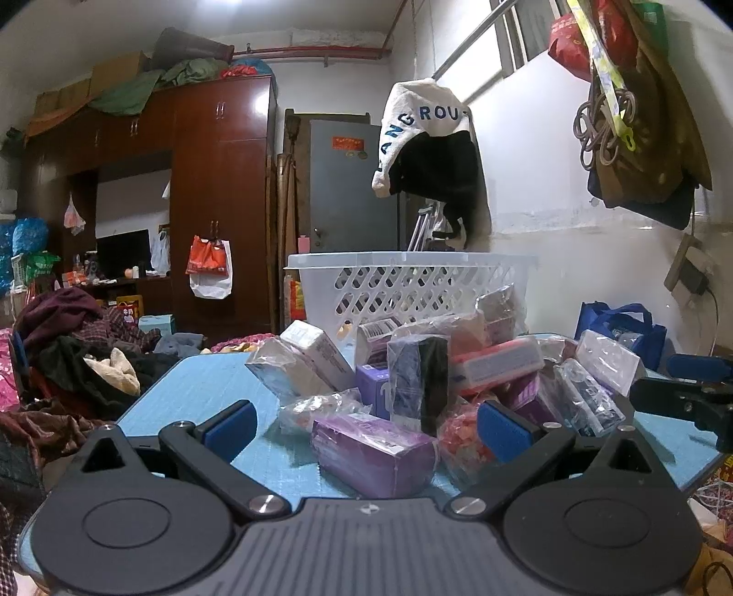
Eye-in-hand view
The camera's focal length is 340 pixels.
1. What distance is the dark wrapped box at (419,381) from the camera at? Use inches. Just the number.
8.2
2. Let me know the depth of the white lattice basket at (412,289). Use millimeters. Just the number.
342
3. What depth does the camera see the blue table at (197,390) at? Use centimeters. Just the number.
32.7
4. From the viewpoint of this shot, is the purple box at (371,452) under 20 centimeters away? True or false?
true
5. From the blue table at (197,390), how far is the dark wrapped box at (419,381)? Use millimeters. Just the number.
245
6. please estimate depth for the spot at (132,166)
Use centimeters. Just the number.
221.0
